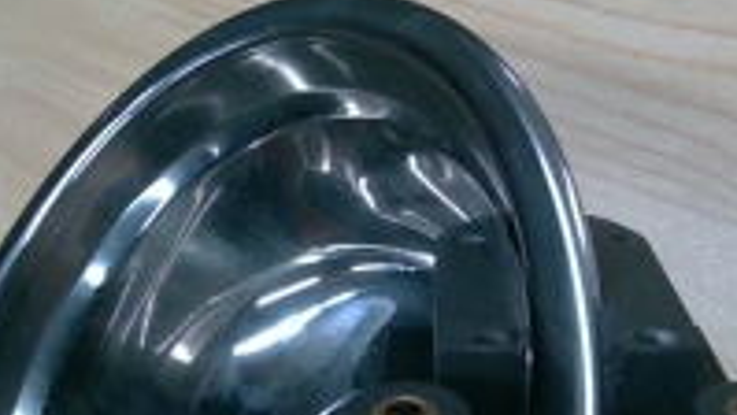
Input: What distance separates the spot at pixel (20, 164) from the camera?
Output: 270 millimetres.
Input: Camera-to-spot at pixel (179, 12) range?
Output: 259 millimetres.
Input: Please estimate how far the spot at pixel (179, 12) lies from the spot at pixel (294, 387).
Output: 144 millimetres.
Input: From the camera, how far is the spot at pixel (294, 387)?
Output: 160 millimetres.
